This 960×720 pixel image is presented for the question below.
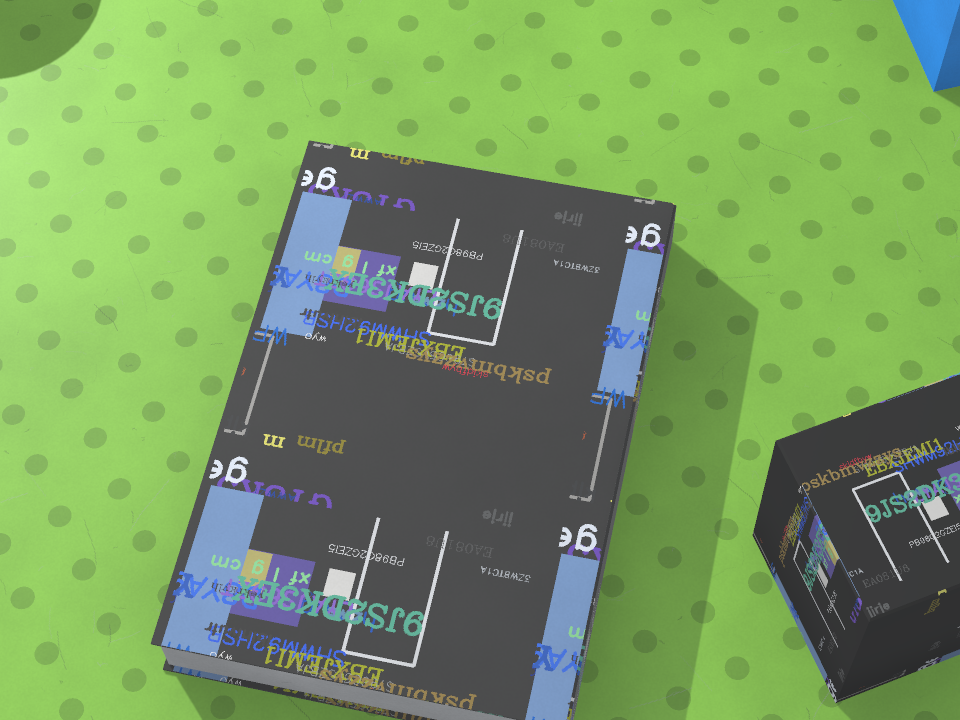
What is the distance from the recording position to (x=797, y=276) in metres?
0.720

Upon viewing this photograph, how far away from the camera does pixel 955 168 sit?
0.740m

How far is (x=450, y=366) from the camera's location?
678mm

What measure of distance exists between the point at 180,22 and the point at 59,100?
57 millimetres

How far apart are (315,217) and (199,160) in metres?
0.068

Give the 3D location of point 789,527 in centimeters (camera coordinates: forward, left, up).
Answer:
(62.6, -9.6, -5.2)

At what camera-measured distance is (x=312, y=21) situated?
30.68 inches

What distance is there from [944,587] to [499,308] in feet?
0.608

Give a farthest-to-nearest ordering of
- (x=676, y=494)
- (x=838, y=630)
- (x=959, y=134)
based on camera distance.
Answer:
(x=959, y=134), (x=676, y=494), (x=838, y=630)

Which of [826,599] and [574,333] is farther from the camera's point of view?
[574,333]

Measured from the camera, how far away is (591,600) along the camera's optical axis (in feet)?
2.091

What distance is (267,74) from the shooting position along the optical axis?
0.768 metres

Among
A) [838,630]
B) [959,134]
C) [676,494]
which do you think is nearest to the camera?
[838,630]

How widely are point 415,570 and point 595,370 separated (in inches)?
3.67

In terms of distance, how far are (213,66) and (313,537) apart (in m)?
0.214

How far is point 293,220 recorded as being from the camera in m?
0.707

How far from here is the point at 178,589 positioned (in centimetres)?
64.1

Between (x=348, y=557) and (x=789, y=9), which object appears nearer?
(x=348, y=557)

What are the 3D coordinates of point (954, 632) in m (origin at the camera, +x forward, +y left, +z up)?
(0.625, -0.148, -0.085)

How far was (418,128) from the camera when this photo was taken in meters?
0.754

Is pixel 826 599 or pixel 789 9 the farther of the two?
pixel 789 9

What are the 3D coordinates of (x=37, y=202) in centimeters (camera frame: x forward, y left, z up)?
(74.2, 16.4, 5.8)

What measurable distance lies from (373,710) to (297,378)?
0.375 ft
